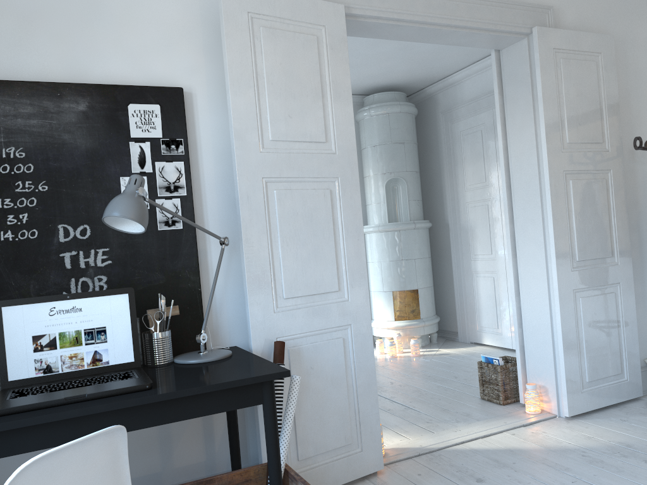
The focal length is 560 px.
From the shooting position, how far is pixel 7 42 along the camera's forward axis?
2.23 metres

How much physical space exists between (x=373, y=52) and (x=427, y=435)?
3.25 m

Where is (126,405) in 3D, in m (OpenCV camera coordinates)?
(-0.58, 0.45, 1.64)

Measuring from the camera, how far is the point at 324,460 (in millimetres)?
2623

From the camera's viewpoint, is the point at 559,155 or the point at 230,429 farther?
the point at 559,155

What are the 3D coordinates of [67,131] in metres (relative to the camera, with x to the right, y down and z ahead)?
(-1.03, -0.49, 2.26)

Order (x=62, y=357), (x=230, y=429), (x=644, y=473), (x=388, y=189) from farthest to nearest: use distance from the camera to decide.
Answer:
1. (x=388, y=189)
2. (x=644, y=473)
3. (x=230, y=429)
4. (x=62, y=357)

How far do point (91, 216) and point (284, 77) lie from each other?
3.44ft

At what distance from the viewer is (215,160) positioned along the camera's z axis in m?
2.56

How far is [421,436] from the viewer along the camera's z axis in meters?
3.29

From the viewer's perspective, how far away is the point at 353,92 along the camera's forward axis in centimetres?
613

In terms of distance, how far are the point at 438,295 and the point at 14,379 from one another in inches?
204

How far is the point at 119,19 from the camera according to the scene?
2.41 meters

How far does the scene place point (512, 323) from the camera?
5.34 m

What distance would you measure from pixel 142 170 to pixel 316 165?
79 centimetres

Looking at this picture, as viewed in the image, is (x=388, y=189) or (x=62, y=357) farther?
(x=388, y=189)

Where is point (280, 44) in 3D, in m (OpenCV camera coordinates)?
(-0.20, -0.96, 2.57)

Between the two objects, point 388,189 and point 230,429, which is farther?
point 388,189

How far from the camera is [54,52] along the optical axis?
2.30 metres

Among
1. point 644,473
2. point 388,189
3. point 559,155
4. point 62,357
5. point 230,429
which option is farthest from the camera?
point 388,189

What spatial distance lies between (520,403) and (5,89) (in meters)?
3.41

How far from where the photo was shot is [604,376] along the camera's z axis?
11.4ft

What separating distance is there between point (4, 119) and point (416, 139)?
4.55 m
